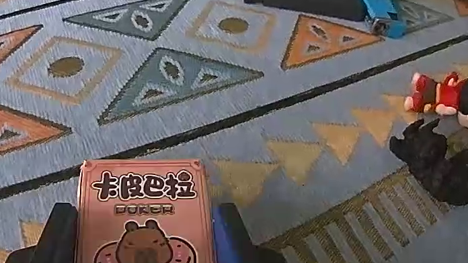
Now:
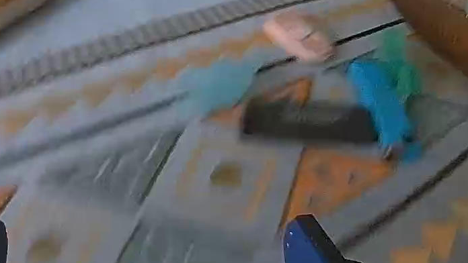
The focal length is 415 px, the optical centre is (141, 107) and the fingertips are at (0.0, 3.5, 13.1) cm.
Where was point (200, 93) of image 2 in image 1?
out of view
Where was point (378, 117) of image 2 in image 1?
out of view
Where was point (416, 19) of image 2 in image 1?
out of view
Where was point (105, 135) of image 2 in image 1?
out of view
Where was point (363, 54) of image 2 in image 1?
out of view
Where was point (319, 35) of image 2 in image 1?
out of view
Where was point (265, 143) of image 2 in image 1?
[266, 9]
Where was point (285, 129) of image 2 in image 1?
[284, 0]
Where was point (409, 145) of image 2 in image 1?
[395, 20]
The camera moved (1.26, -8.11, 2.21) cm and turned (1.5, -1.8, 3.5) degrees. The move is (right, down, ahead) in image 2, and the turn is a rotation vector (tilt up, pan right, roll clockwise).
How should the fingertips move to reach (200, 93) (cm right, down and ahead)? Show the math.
In image 1: out of view, so can't triangulate
Estimated depth ≈ 25.7 cm
Right of the camera = (x − centre x) × depth / focal length = (200 − 141) × 25.7 / 415 = 3.7 cm
Down from the camera = (y − centre y) × depth / focal length = (93 − 107) × 25.7 / 415 = -0.9 cm
Offset = (right, down, depth) − fingertips = (3.7, -0.9, 25.7) − (0.0, 3.5, 13.1) = (3.7, -4.4, 12.6) cm
Between the fingers? no
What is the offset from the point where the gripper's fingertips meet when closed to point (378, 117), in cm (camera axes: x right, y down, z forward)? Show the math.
In image 1: out of view, so can't triangulate
Estimated depth ≈ 21.4 cm
Right of the camera ≈ 13.9 cm
Down from the camera ≈ 0.5 cm
Offset = (right, down, depth) − fingertips = (13.9, 0.5, 21.4) − (0.0, 3.5, 13.1) = (13.9, -3.0, 8.3) cm
Between the fingers? no
